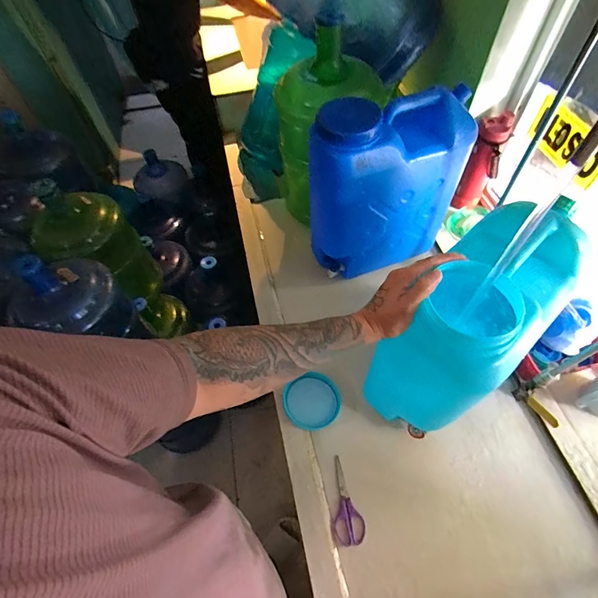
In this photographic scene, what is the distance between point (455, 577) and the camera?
619 millimetres

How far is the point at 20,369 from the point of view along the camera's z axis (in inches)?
8.36

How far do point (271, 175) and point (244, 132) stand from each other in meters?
0.20

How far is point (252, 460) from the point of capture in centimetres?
138.0

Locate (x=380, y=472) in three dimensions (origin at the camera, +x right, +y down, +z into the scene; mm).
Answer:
(164, 347, 717)

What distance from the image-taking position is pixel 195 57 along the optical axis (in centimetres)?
141.2

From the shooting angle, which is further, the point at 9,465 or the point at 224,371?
the point at 224,371

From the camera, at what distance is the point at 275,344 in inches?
16.17

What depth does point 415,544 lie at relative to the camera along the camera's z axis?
65.0 cm

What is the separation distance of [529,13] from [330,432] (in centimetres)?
96.5

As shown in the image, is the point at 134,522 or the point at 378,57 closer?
the point at 134,522

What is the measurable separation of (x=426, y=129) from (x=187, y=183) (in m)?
1.30

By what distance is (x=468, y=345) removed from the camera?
418 millimetres

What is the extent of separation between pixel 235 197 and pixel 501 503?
1.07 metres

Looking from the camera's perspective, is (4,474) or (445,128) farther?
(445,128)

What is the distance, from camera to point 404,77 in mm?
958

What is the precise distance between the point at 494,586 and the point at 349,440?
32.8 centimetres

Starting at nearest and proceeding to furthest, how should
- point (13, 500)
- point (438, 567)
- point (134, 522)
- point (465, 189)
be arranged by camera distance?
point (13, 500) → point (134, 522) → point (438, 567) → point (465, 189)

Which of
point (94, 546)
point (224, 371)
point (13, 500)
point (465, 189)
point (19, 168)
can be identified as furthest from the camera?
point (19, 168)

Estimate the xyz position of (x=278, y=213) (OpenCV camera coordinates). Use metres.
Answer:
(-0.066, -0.278, 1.158)

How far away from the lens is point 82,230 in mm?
997

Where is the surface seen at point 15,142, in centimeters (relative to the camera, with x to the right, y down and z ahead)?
(-92.0, -50.8, 116.2)

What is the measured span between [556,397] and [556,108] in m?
0.59
